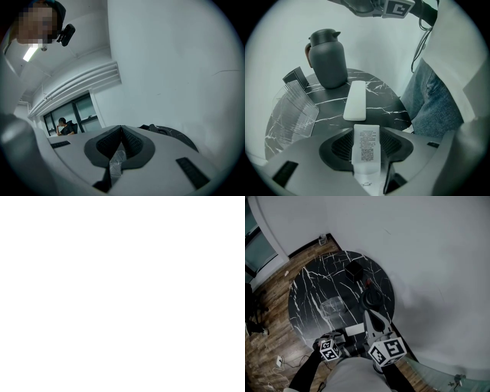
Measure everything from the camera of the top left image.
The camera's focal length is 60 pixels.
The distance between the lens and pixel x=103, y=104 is 1.62 metres.
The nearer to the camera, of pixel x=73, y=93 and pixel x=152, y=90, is pixel x=152, y=90.
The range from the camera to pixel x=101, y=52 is 1.66 metres.
